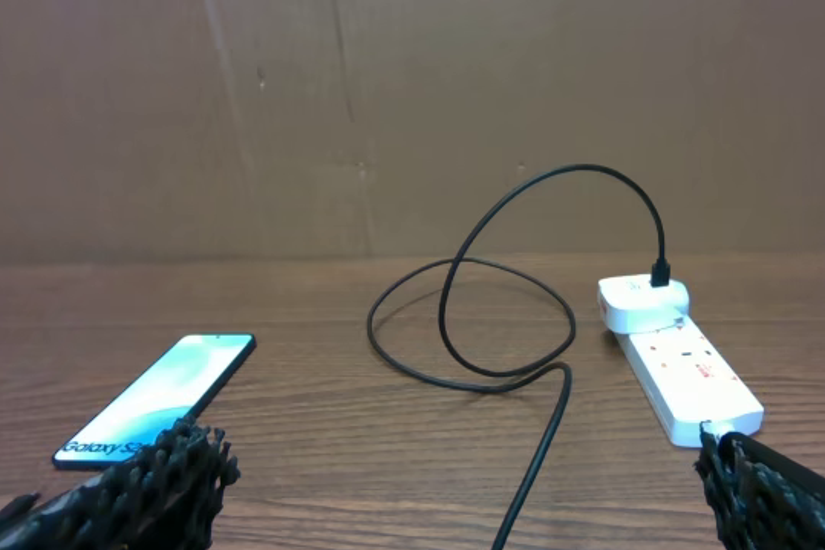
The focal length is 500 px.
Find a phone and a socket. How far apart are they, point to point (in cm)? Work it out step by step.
Phone: at (153, 399), depth ≈ 39.0 cm
Socket: at (677, 360), depth ≈ 36.6 cm
Gap in the image plane ≈ 40.5 cm
Depth gap = 39.0 - 36.6 = 2.4 cm
Total distance = sqrt(gap in the image plane^2 + depth gap^2) = sqrt(40.5^2 + 2.4^2) = 40.6 cm
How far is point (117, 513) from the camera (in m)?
0.066
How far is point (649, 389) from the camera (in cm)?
36.6
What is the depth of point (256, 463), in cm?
33.6
